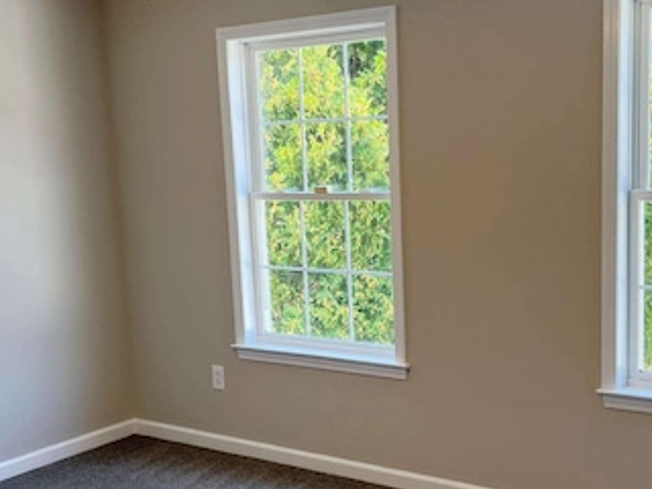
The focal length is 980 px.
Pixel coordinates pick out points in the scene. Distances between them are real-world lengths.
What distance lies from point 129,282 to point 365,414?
1.50 m

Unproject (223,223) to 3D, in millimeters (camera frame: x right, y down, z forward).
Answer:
(-484, -99, 4618)

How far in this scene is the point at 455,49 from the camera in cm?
381

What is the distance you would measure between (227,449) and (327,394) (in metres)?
0.68

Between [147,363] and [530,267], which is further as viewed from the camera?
[147,363]

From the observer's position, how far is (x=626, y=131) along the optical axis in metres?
3.52

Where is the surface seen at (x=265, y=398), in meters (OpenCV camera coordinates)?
(-0.28, 0.73, 4.60)

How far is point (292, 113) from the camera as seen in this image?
4.48 meters

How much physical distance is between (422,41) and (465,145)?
44cm

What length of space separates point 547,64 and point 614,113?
12.1 inches

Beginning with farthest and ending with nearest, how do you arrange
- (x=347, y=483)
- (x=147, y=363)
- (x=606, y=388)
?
(x=147, y=363) → (x=347, y=483) → (x=606, y=388)

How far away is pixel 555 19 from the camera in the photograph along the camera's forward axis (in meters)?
3.58

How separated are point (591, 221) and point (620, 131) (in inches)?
12.9

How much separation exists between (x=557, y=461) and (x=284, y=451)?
4.41ft

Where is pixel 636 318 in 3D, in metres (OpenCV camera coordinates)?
(1.14, 0.27, 3.63)

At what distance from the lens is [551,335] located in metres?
3.72

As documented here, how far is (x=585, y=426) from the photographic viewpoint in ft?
12.1

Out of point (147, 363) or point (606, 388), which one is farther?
point (147, 363)

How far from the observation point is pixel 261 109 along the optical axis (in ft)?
14.9

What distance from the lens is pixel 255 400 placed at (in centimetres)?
464

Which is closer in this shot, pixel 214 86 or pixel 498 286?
pixel 498 286

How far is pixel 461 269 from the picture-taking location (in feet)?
12.8

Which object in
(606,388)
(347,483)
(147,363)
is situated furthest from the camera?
(147,363)
